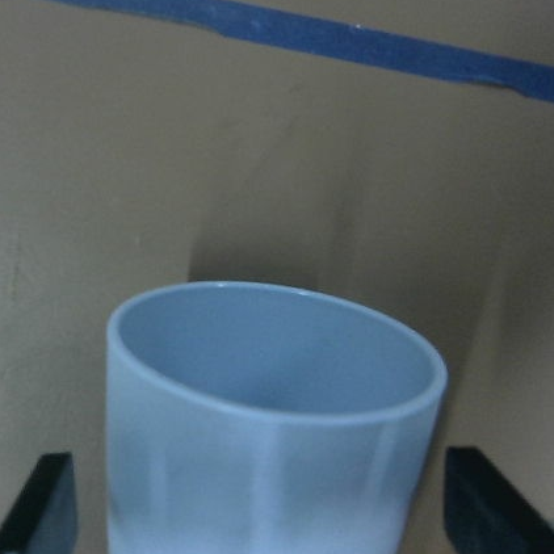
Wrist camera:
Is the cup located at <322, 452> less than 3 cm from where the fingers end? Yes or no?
No
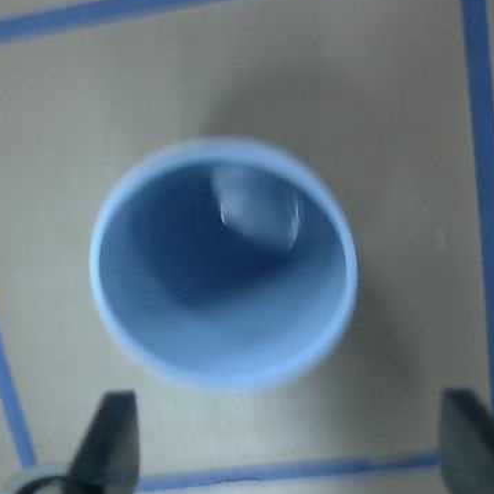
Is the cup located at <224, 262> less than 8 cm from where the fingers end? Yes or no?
No
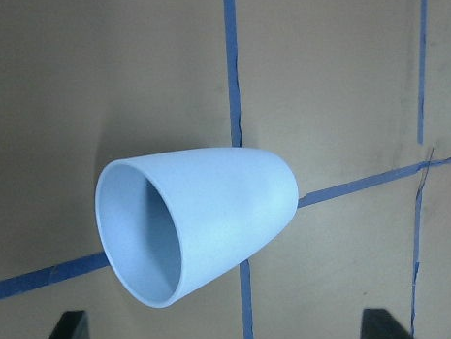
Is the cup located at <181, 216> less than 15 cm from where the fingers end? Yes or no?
Yes
